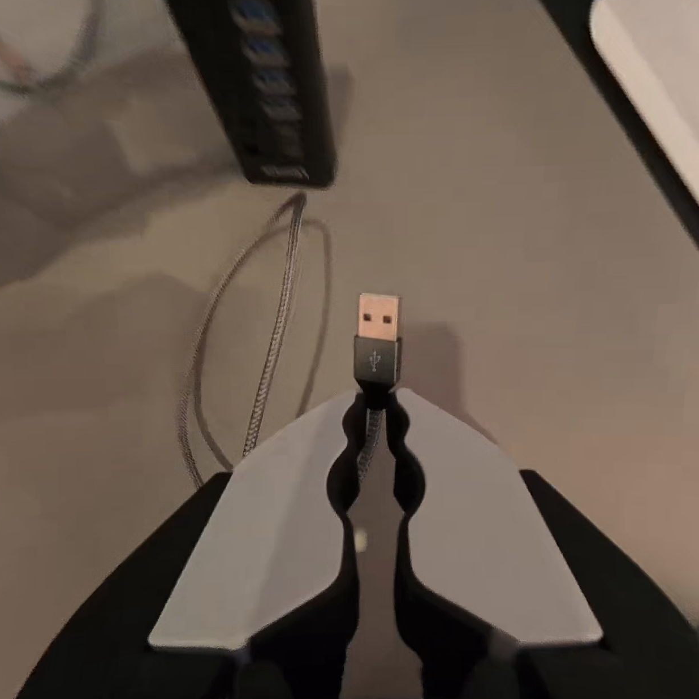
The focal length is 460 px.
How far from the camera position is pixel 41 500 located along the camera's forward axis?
0.240 metres

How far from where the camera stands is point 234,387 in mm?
251

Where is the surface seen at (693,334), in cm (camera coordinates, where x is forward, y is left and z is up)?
(24.4, -19.1, 0.7)

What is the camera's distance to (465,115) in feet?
0.942

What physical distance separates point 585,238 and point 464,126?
9.6cm

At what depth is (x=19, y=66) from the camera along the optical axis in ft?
0.928

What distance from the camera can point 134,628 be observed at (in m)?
0.062

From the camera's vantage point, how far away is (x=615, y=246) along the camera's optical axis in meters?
0.261

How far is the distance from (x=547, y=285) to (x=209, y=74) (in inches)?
7.44

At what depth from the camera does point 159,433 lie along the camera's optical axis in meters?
0.247

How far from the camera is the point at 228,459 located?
240 mm

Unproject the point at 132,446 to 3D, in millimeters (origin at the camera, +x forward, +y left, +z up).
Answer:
(245, 115, -54)

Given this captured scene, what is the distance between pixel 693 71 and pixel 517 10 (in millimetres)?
110

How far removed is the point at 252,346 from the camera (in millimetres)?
257

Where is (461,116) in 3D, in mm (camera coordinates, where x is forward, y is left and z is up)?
(287, -66, 131)
